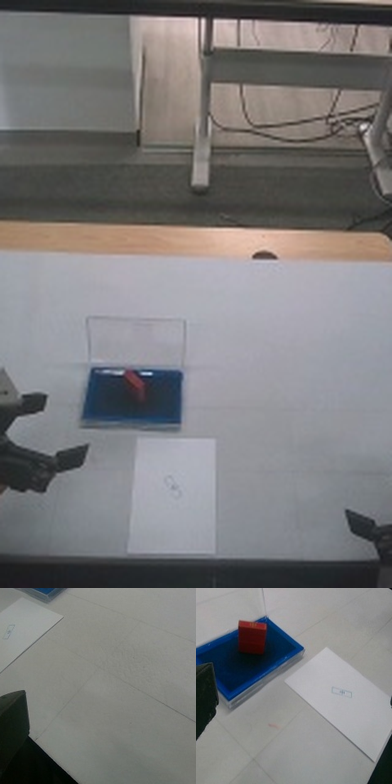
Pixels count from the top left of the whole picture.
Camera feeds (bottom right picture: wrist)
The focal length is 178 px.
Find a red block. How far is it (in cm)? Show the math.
Location: (251, 637)
Endpoints: (250, 652), (253, 621)
Size in the image = sqrt((253 - 250)^2 + (652 - 621)^2) = 31 px
Actual size: about 4.0 cm
Depth = focal length * actual size / size in the image = 178 * 4.0 / 31 = 23.0 cm
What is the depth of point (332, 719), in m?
0.226
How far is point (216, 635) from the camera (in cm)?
25.7
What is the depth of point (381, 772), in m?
0.204
